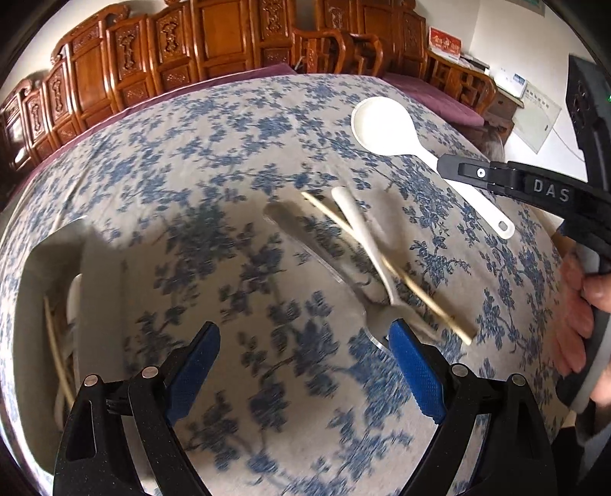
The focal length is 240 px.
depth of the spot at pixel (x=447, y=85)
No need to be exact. 84 cm
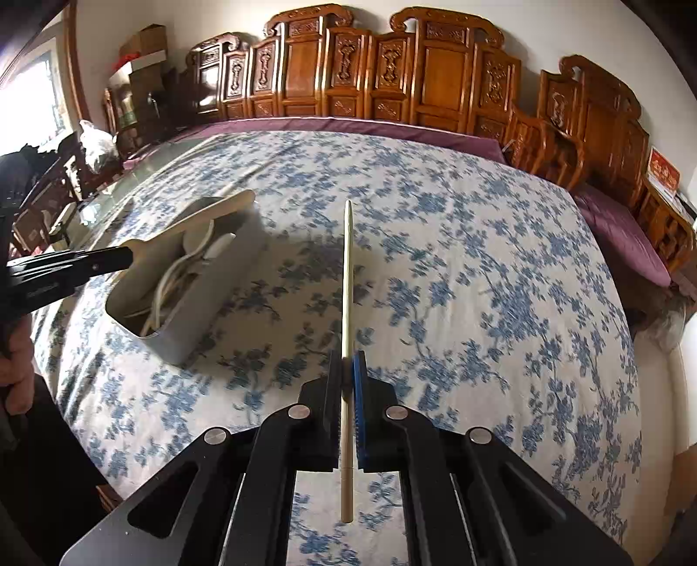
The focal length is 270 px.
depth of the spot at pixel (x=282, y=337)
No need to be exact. 25 cm
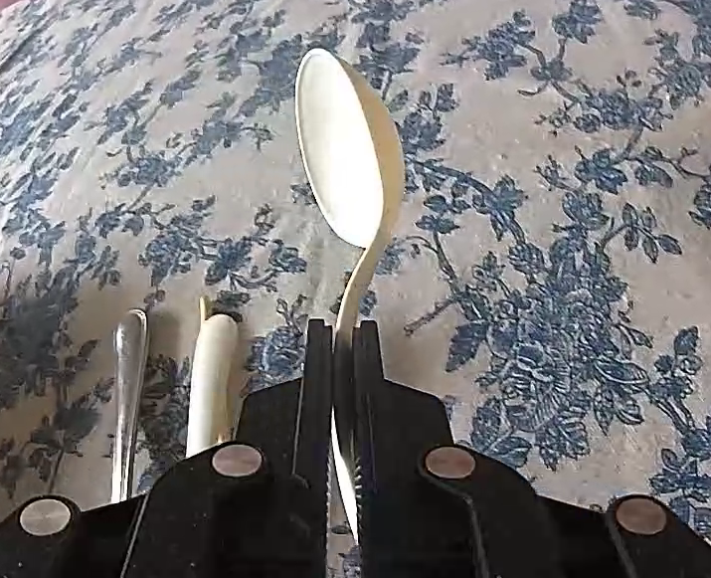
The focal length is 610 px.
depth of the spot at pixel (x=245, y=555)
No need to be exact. 7 cm
